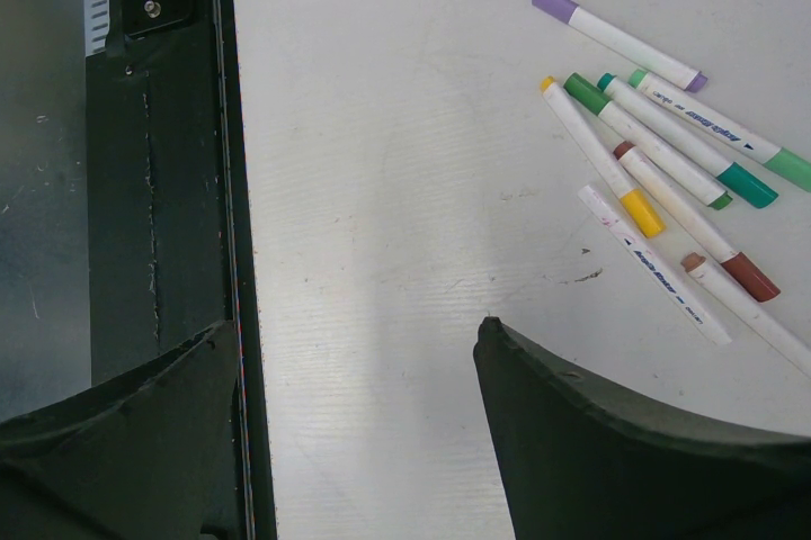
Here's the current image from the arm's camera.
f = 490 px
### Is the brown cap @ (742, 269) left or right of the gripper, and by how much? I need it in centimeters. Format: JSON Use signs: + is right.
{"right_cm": 22.4}

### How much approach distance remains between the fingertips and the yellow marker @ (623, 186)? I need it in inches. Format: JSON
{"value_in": 6.0}

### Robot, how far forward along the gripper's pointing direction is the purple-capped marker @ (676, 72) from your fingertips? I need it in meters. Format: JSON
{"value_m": 0.208}

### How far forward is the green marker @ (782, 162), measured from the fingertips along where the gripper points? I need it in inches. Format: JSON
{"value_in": 5.8}

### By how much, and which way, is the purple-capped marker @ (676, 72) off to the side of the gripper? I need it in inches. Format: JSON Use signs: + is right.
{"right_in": 7.8}

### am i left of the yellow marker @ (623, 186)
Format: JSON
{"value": true}

